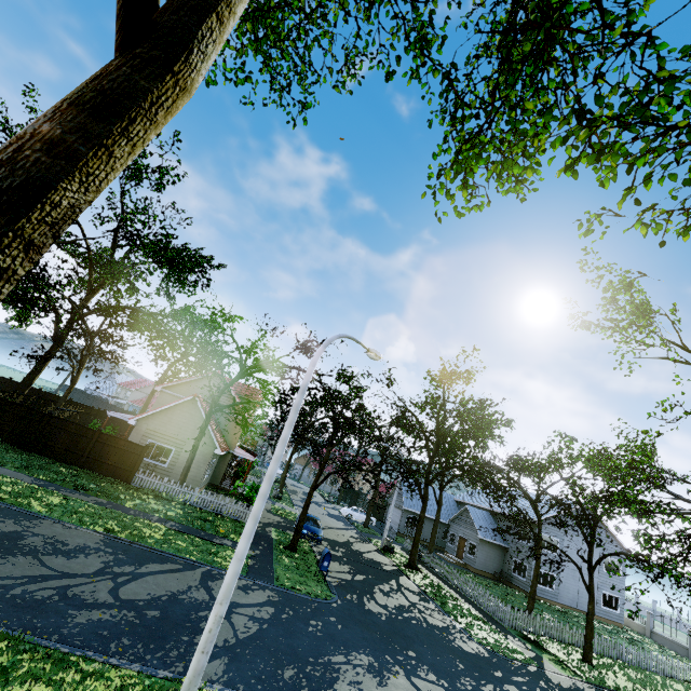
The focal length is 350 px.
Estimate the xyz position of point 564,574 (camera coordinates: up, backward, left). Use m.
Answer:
(-21.15, -31.84, -20.15)

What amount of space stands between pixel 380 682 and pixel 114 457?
62.8 feet

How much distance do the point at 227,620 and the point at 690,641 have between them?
39614 mm

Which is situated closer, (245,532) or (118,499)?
(245,532)

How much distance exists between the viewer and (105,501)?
55.7ft

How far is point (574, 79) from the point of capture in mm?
8805

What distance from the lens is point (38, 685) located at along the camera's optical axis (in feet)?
19.9

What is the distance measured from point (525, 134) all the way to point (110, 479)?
86.5ft

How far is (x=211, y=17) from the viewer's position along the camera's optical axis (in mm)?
5145

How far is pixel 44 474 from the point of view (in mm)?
17328

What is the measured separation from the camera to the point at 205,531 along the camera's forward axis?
58.3 feet

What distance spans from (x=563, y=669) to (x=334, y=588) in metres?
11.5

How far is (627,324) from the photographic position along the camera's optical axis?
1486 cm

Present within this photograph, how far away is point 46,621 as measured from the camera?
785cm

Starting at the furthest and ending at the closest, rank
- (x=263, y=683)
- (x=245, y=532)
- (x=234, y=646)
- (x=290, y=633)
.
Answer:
(x=290, y=633)
(x=234, y=646)
(x=263, y=683)
(x=245, y=532)

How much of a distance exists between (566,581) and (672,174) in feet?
128

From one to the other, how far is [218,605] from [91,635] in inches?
150

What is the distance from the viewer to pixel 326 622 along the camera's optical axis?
12672 mm

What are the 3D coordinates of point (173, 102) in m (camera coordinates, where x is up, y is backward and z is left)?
(3.41, -4.84, 2.41)

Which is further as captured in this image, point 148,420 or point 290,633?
point 148,420

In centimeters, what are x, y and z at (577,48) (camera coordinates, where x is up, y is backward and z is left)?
(732, -851, -570)

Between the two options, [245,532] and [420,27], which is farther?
[420,27]

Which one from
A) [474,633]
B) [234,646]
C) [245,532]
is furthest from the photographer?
[474,633]
